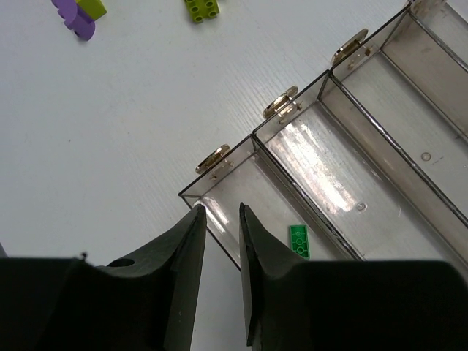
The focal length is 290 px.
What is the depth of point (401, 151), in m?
0.219
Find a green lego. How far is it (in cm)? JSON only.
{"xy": [200, 11], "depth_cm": 30.2}
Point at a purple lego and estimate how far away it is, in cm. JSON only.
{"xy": [78, 22], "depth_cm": 30.8}
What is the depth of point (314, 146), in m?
0.287
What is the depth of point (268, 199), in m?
0.290
